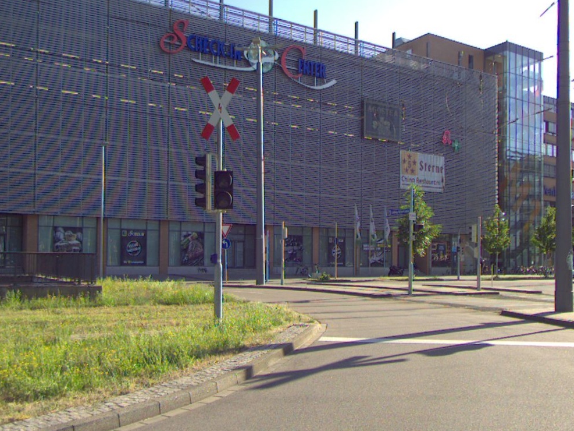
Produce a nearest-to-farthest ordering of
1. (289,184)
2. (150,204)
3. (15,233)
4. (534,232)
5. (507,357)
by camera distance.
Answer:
1. (507,357)
2. (15,233)
3. (150,204)
4. (289,184)
5. (534,232)

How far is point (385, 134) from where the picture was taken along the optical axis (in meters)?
61.7

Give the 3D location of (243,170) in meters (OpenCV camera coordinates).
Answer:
(-4.06, -3.98, 52.75)

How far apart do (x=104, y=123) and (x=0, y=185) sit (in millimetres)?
9222

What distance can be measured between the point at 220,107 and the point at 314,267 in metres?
37.5

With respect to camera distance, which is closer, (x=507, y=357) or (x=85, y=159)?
(x=507, y=357)

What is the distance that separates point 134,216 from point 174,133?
24.8ft

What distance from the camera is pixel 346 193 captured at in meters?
59.1

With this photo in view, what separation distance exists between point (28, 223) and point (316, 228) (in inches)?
1075

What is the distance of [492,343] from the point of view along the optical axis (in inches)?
392

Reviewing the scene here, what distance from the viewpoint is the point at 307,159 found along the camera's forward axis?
186 feet

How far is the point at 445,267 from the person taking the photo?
219ft

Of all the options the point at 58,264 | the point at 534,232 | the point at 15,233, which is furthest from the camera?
the point at 534,232

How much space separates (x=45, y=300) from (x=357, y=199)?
152ft

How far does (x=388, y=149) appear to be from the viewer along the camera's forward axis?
62200 mm

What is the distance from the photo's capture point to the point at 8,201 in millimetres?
40727

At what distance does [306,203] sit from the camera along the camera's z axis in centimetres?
5622

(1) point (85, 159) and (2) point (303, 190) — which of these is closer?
(1) point (85, 159)

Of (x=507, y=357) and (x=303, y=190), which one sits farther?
(x=303, y=190)

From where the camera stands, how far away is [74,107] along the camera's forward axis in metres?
43.7

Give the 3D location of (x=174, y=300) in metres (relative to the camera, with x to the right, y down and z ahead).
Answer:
(-3.73, 2.70, 18.61)

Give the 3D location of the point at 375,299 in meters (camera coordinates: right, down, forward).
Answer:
(3.03, 2.80, 20.00)

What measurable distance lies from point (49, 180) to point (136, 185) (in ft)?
23.1
